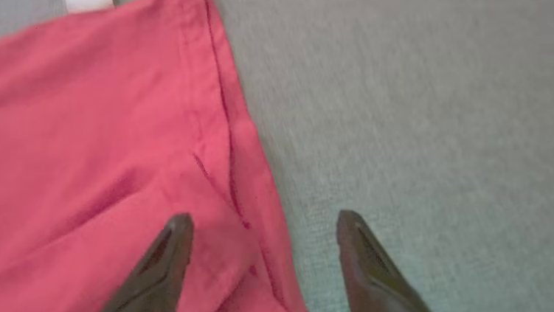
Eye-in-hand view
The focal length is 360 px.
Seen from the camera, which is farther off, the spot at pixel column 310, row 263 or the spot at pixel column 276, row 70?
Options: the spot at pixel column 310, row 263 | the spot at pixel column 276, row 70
the spot at pixel column 276, row 70
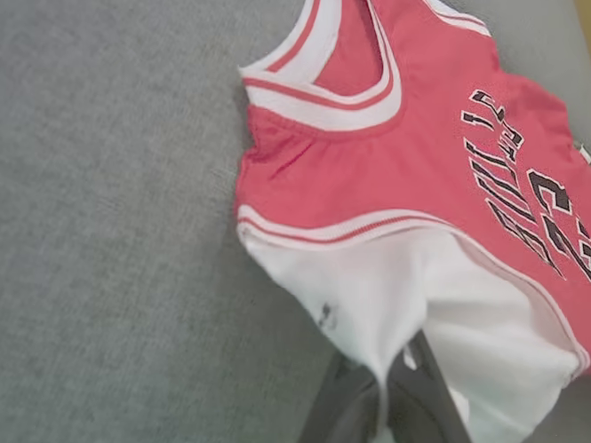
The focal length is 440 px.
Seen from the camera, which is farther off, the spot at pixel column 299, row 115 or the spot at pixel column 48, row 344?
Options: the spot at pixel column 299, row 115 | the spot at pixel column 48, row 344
the spot at pixel column 299, row 115
